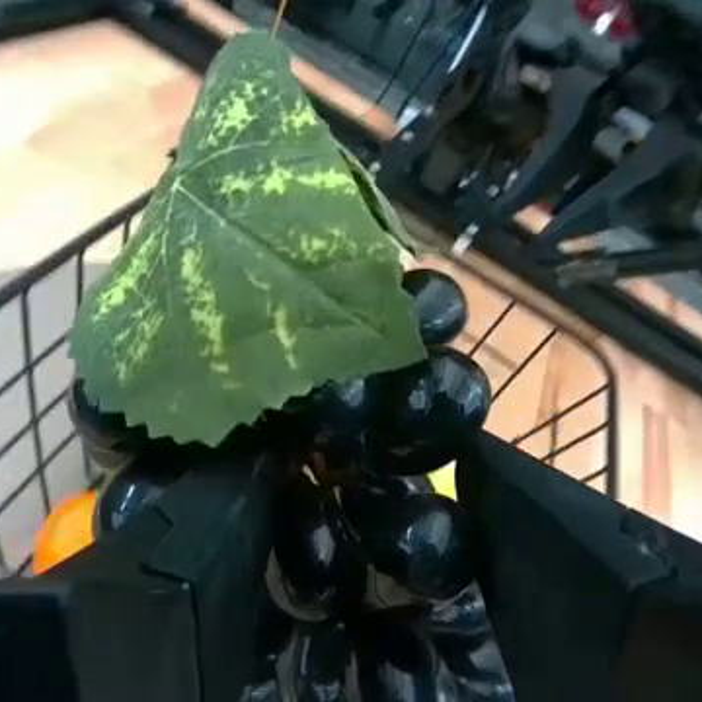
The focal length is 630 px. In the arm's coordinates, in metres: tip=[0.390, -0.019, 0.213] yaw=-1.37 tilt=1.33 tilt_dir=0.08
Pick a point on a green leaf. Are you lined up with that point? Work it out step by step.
Green leaf: pixel (250, 256)
Spot straight below the gripper: (361, 466)
Offset right in the picture ≈ -0.032 m
Offset up in the picture ≈ 0.001 m
Picture right, in the arm's axes = (cos(yaw), sin(yaw)) = (cos(-1.37), sin(-1.37)) = (0.199, -0.980)
Picture up, in the arm's axes = (-sin(yaw), cos(yaw)) = (0.980, 0.199)
Move = offset right · picture right + offset up · picture up = -0.032 · (0.199, -0.980) + 0.001 · (0.980, 0.199) = (-0.005, 0.032) m
New position = tip + move = (0.390, -0.019) + (-0.005, 0.032) = (0.385, 0.013) m
Length of the move = √((-0.005)² + 0.032²) = 0.032 m
Lined up (within 0.02 m)? 0.032 ≥ 0.02, so no
